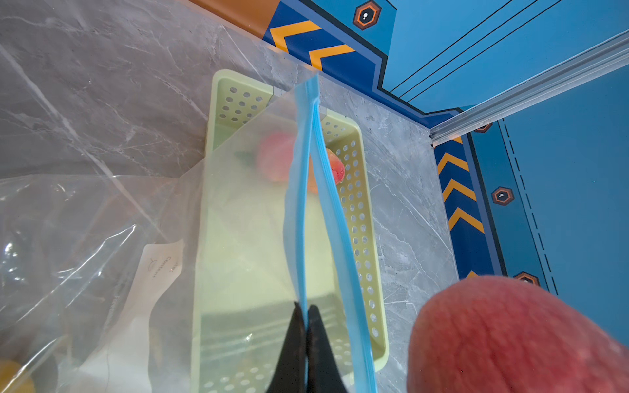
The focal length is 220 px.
sensor-to-point (x=534, y=161) distance (millimeters) ... 528
viewer distance to point (x=301, y=47) (millimeters) ... 426
point (x=505, y=268) z-depth (millimeters) ... 548
camera-to-point (x=52, y=362) distance (millimeters) ... 174
camera range to point (x=415, y=295) (millimeters) ... 442
straight-line distance point (x=415, y=295) to point (x=505, y=268) (millimeters) ... 297
